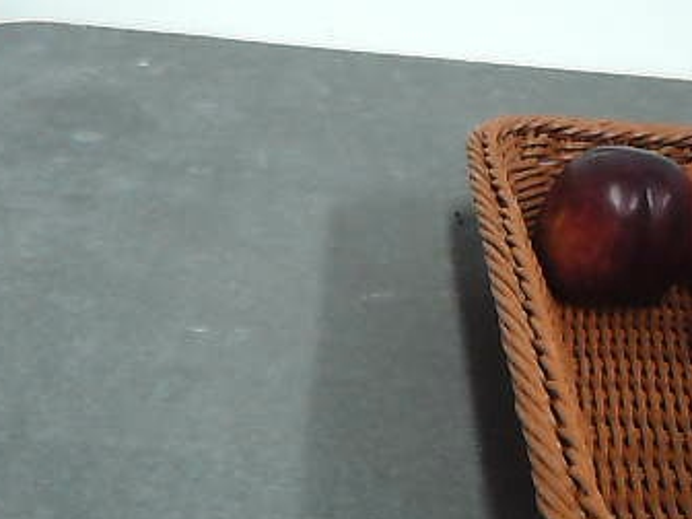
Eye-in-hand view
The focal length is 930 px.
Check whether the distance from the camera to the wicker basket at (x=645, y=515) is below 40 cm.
yes

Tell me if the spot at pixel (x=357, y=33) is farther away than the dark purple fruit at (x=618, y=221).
yes

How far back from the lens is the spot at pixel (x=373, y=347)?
37.1 cm

